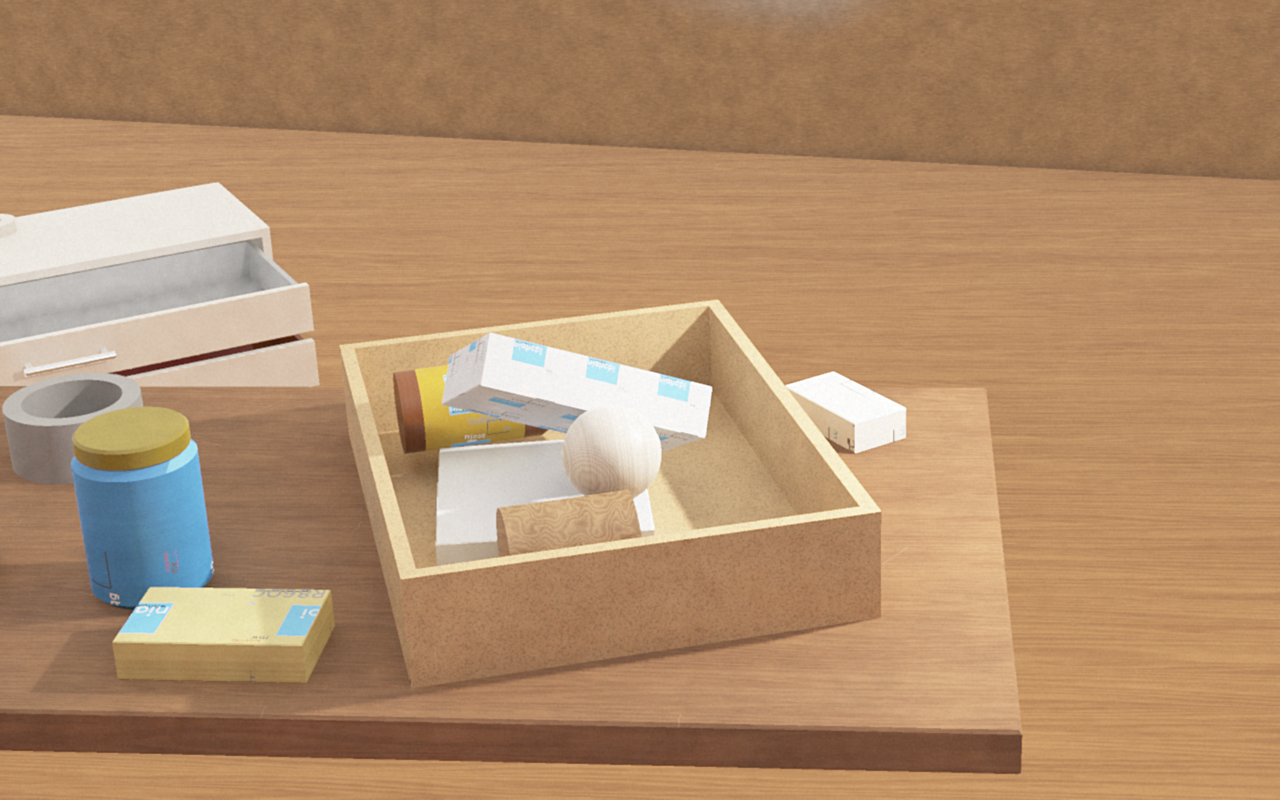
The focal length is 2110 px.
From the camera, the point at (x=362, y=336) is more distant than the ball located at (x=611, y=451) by 2.72 metres.
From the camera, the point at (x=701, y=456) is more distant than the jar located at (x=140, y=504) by 0.21 metres.
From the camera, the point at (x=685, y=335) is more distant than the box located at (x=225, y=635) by 0.37 metres.
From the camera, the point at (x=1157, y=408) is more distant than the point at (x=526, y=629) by 2.33 metres.
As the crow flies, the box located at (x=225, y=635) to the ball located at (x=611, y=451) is 0.27 metres.
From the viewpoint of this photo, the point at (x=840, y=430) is 1.58 metres away.
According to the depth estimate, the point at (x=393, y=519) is 1.33 metres from the camera.
